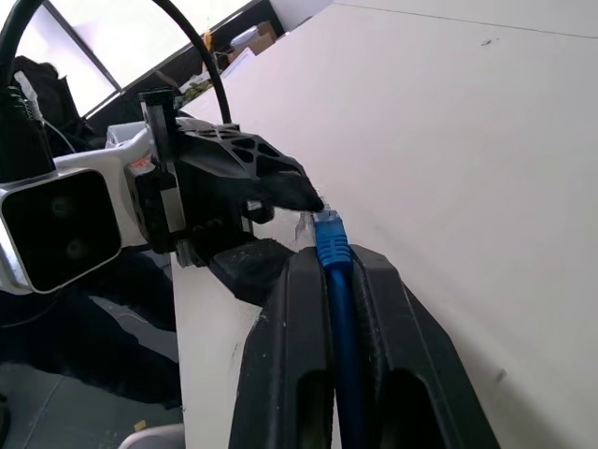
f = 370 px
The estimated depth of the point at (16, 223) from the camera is 13.6 centimeters.
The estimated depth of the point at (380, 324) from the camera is 6.3 centimeters.
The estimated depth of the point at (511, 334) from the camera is 16.5 centimeters.
